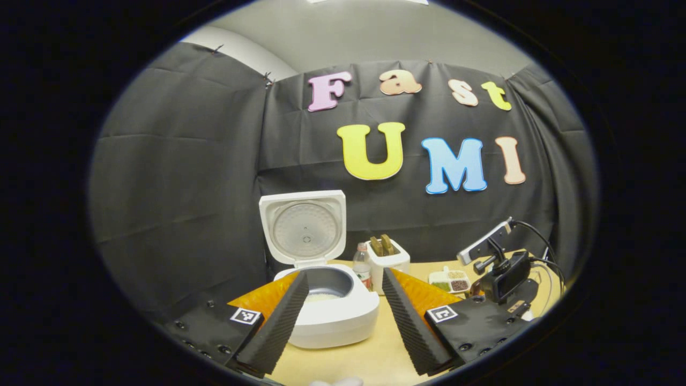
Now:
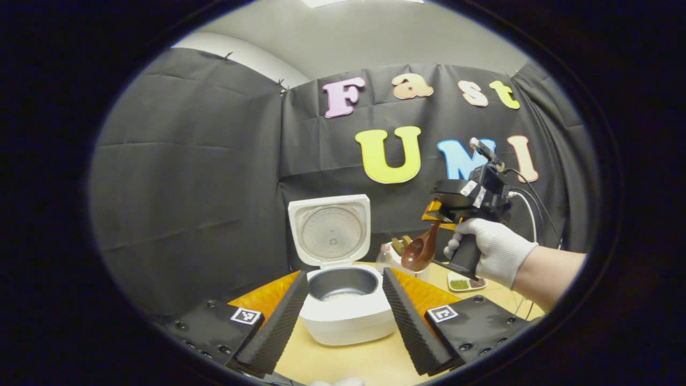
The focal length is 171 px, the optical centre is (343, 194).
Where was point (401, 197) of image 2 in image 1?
[381, 194]
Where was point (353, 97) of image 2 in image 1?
[339, 91]
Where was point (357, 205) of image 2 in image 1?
[332, 201]
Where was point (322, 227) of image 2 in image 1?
[295, 223]
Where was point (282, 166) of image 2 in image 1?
[261, 159]
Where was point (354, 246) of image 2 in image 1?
[329, 245]
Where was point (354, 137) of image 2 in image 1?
[336, 131]
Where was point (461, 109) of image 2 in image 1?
[449, 107]
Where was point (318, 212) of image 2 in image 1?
[290, 207]
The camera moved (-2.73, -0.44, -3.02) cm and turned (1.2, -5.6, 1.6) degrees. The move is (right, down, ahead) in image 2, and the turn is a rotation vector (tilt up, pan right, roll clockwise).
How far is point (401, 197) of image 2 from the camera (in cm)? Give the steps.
Match in image 1: (381, 194)
Lens distortion: small
Corrected for the turn = (381, 194) rotated by (-1.2, 5.6, -1.6) degrees = (399, 196)
Disparity in x = 399 - 401 = -2 px, too small to triangulate
Depth ≈ 87.6 cm
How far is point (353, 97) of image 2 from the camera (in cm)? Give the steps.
Match in image 1: (339, 91)
Lens distortion: too large to triangulate
Depth ≈ 94.8 cm
